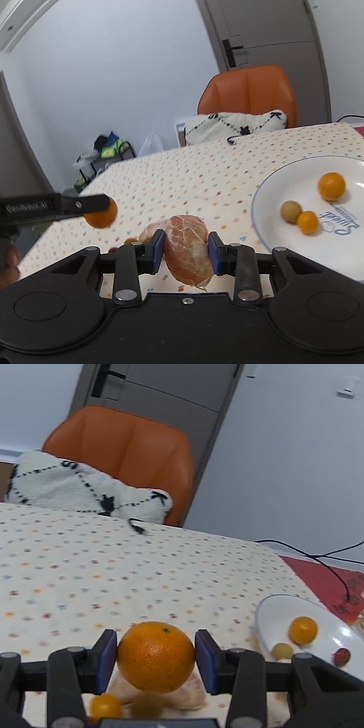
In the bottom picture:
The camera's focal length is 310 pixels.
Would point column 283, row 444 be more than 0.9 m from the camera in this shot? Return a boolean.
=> true
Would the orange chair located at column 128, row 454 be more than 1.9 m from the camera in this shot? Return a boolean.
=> false
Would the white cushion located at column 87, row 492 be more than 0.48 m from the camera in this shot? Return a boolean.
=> true
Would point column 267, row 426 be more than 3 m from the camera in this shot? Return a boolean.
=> false
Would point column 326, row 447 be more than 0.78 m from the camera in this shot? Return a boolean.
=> true
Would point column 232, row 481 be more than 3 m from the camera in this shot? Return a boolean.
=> false
